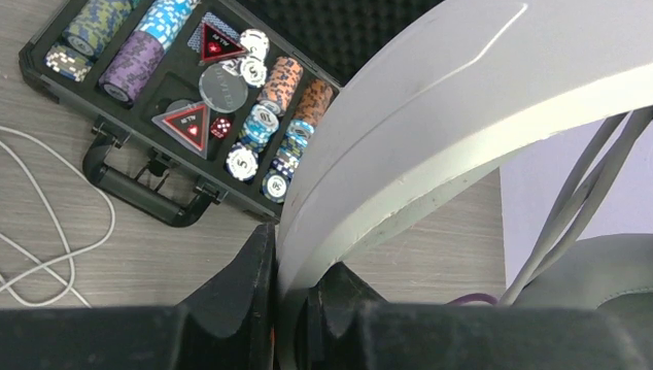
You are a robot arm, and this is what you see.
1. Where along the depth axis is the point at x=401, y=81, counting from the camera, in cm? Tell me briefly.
Roughly 9.0 centimeters from the viewpoint.
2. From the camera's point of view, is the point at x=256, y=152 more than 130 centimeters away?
no
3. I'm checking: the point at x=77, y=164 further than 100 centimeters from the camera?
no
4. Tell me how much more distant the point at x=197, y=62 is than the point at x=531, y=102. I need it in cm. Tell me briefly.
Looks like 43.1 centimeters.
